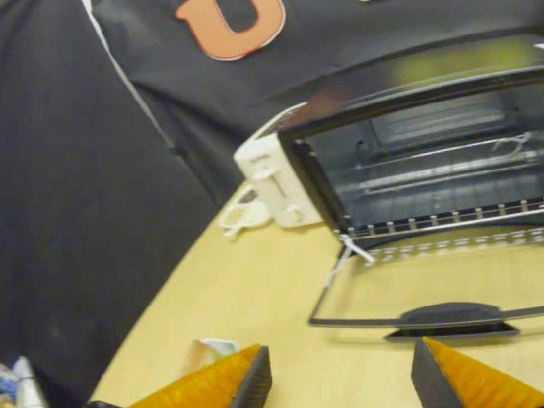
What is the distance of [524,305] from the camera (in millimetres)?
203

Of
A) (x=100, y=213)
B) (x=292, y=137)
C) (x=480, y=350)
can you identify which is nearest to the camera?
(x=480, y=350)

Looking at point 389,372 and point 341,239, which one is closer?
point 389,372

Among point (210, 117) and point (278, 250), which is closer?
point (278, 250)

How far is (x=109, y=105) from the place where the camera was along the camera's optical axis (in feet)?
2.846

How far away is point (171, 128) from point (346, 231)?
820mm

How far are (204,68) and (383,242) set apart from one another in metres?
0.757

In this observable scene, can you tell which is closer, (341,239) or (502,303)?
(502,303)

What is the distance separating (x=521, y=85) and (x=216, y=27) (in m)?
0.804

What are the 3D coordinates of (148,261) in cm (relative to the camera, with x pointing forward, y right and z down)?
(90.5, -38.6, 19.0)

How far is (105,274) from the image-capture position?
79.9cm

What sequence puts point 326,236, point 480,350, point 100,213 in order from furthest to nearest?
point 100,213
point 326,236
point 480,350

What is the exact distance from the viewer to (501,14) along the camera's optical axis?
16.48 inches

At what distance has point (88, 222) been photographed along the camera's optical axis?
0.790 metres

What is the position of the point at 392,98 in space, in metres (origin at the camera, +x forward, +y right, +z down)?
(0.240, 0.096, -0.104)

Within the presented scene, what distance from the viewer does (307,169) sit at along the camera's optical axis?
0.328m

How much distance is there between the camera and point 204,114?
35.83 inches

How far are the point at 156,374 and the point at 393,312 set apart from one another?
0.349 metres

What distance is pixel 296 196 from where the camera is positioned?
476mm

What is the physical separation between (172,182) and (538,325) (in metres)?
1.016

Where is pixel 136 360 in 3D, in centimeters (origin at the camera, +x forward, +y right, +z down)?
(43.0, -24.3, 28.3)

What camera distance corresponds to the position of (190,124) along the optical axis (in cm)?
95.1

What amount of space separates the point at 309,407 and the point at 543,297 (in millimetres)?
250
